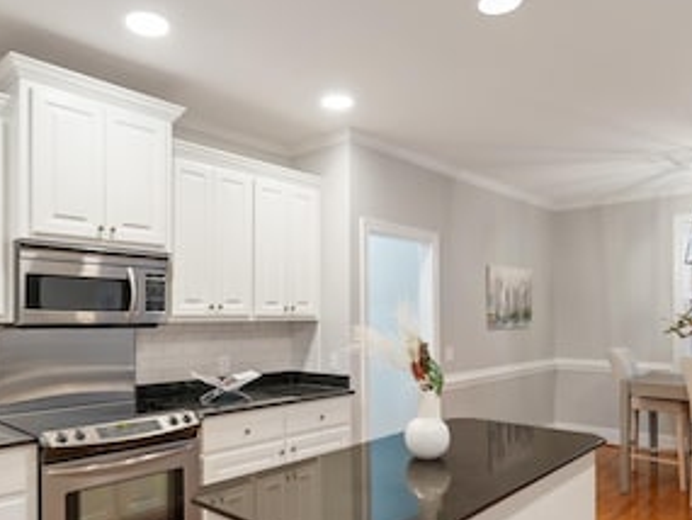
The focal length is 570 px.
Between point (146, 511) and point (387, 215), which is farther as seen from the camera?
point (387, 215)

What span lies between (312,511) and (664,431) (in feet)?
17.9

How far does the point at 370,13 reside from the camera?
2.50 meters

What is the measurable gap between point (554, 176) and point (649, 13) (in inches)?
112

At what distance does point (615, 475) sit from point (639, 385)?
37.7 inches

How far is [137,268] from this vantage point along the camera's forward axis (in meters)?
2.91

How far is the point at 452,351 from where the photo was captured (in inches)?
184

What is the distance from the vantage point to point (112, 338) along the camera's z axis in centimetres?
309

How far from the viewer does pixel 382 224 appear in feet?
13.6

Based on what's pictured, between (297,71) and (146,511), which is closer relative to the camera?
(146,511)

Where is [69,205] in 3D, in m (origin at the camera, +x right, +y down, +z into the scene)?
(-1.30, -0.24, 2.67)

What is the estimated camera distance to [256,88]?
10.6ft

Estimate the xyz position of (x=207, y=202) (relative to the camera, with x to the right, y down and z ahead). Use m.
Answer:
(-0.82, -0.32, 3.38)

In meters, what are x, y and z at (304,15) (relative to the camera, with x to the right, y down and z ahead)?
(-0.18, -1.01, 2.50)

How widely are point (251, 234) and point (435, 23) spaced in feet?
5.42

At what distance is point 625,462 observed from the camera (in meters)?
4.38

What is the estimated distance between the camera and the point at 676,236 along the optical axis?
5.68 meters

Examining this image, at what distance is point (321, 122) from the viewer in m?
3.79

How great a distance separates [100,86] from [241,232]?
3.68 ft

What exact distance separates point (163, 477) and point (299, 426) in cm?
93

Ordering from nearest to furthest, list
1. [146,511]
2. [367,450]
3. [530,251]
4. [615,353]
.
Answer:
[367,450]
[146,511]
[615,353]
[530,251]

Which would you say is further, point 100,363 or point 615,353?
point 615,353

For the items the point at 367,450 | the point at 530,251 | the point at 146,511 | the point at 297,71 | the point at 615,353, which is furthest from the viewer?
the point at 530,251
